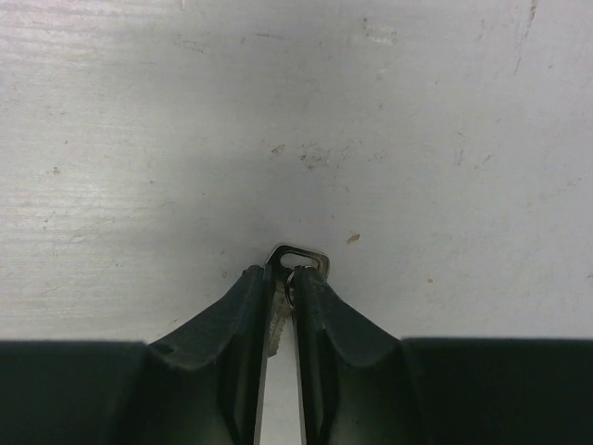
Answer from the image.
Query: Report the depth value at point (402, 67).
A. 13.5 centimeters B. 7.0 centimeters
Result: A. 13.5 centimeters
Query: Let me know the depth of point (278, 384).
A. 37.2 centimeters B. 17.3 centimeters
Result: B. 17.3 centimeters
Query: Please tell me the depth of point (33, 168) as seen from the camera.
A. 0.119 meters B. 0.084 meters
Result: A. 0.119 meters
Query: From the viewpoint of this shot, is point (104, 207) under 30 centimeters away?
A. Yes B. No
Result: A. Yes
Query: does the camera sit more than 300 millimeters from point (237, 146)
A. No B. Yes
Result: A. No
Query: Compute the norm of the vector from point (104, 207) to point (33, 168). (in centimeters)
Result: 2.3 centimeters
